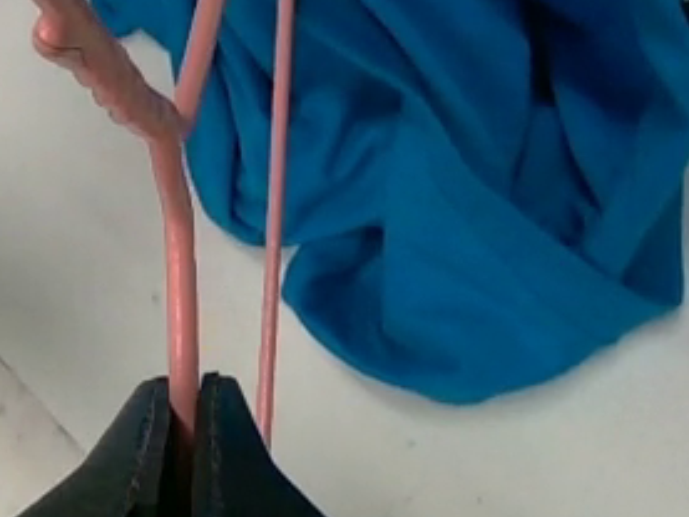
- point <553, 326> distance from viewpoint: 28.7 centimeters
- depth at point <294, 294>: 32.5 centimeters
- the t-shirt at <471, 118> depth (from camera): 28.6 centimeters
- point <620, 237> camera distance: 27.9 centimeters
- viewer distance to point <424, 239>: 29.2 centimeters
- shallower of point <63, 73> and point <302, 132>: point <302, 132>
- point <476, 311> distance from lens: 29.3 centimeters
